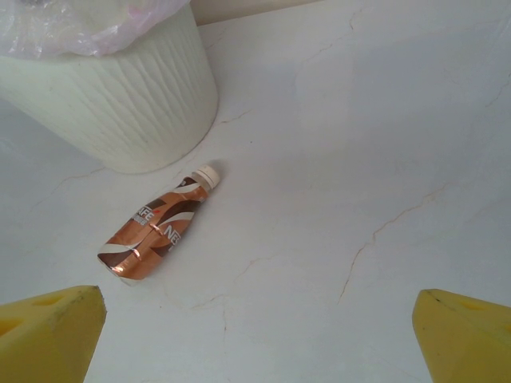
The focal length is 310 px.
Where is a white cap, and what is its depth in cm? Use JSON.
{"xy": [209, 175], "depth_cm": 38.8}
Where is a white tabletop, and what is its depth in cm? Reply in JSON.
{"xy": [359, 159], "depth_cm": 38.8}
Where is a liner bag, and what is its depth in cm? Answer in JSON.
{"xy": [97, 24], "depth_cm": 23.5}
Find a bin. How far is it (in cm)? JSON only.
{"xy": [120, 104], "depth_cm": 31.7}
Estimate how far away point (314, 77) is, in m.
0.459
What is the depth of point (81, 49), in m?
0.234
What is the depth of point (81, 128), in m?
0.335
